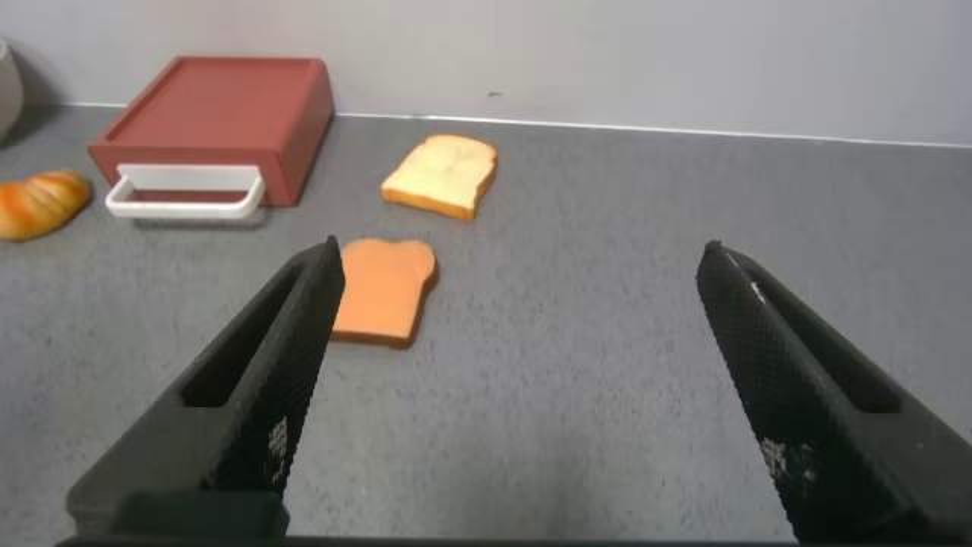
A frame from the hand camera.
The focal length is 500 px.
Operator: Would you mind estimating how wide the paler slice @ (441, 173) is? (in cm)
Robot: 9.4 cm.
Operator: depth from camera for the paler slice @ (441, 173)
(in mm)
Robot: 512 mm.
